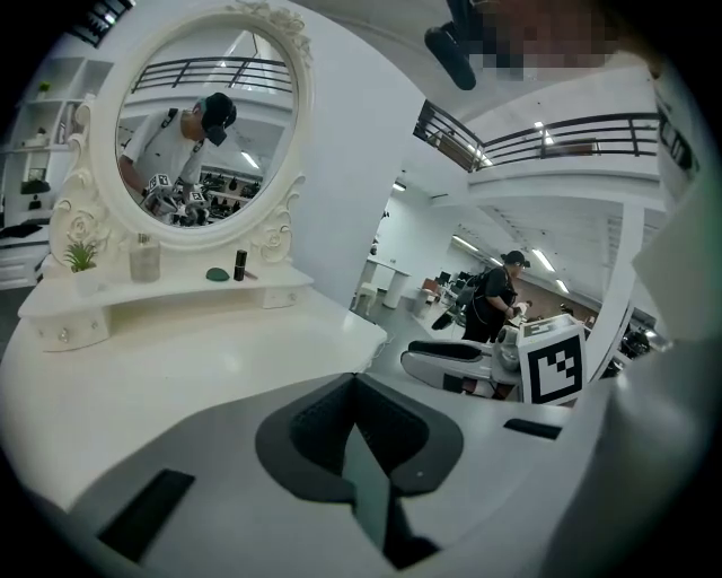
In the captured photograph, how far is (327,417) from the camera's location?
0.073 metres

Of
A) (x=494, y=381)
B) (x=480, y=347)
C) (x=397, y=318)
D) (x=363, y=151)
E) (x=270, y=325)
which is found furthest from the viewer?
(x=397, y=318)

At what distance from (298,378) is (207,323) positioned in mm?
255

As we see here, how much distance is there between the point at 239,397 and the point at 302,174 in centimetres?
59.3

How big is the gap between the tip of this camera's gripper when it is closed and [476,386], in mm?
121

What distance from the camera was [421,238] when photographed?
3599 millimetres

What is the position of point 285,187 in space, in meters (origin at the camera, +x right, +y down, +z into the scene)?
(-0.218, -0.311, 0.453)

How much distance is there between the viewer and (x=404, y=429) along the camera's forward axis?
0.197ft

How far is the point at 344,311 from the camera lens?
2.114 ft

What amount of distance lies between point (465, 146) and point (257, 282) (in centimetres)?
377.3

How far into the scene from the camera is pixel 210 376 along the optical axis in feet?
0.714

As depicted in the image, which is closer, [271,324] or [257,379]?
[257,379]

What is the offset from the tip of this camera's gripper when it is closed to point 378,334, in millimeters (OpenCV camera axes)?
(61, 97, 448)

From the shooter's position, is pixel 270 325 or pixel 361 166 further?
pixel 361 166

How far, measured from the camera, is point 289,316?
0.481 metres

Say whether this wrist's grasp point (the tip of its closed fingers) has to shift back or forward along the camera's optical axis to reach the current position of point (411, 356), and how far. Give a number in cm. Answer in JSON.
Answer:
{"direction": "forward", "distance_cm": 7.7}

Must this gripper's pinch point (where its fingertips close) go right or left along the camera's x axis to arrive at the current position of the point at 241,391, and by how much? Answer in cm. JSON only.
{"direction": "left", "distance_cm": 19.7}

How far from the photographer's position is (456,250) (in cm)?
428.1

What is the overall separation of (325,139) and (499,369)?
92.0 centimetres

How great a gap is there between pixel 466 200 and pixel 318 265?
299.9 cm

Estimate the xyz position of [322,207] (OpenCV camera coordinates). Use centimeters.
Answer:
(-15.8, -36.9, 70.9)

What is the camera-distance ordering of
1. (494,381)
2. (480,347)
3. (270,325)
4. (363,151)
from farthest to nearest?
(363,151)
(270,325)
(480,347)
(494,381)

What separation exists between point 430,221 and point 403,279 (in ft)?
5.364

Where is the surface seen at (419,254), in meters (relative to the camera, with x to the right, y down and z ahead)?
(1.390, -0.803, 3.707)

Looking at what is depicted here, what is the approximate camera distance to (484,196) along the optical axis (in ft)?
6.774

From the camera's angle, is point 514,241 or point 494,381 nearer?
point 494,381

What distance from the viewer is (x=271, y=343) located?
1.165 feet
